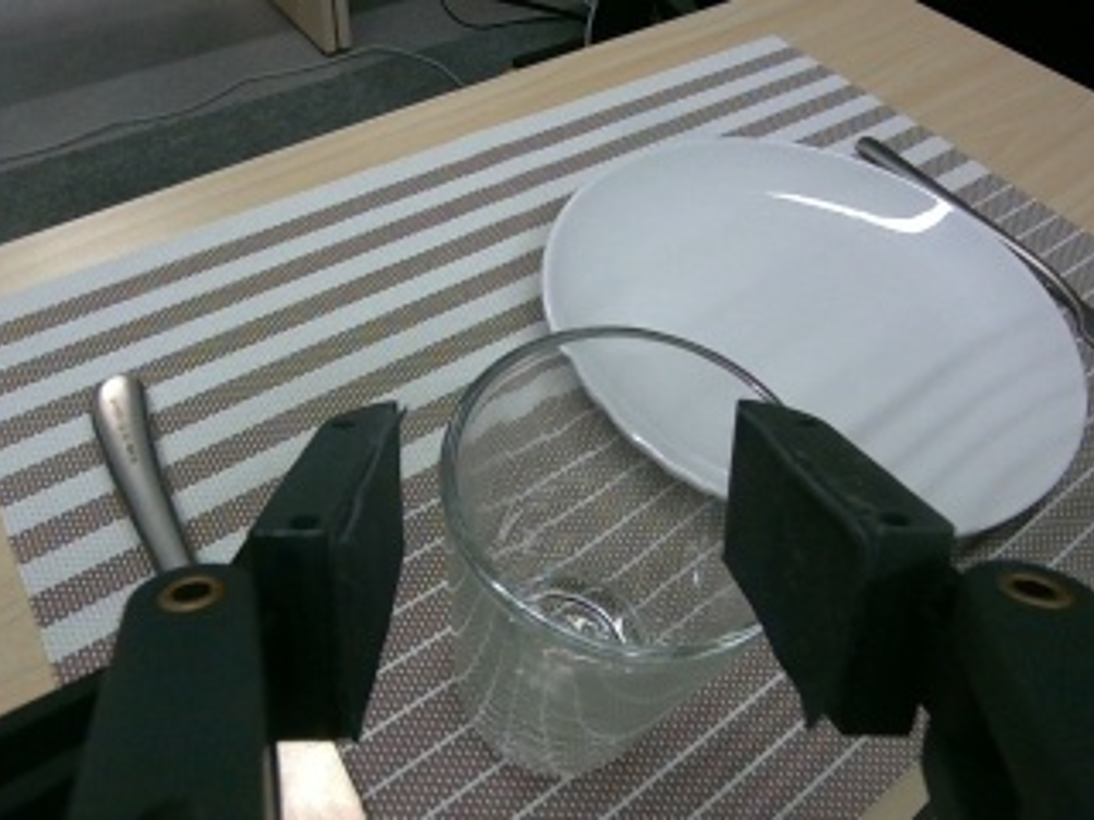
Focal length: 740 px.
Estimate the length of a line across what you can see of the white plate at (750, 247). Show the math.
Real span: about 20.0 cm
Edges: (590, 185), (1081, 432)
Span in the image = sqrt((1081 - 590)^2 + (432 - 185)^2) = 550 px
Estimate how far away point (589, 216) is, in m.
0.302
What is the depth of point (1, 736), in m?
0.060
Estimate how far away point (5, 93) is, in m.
1.430
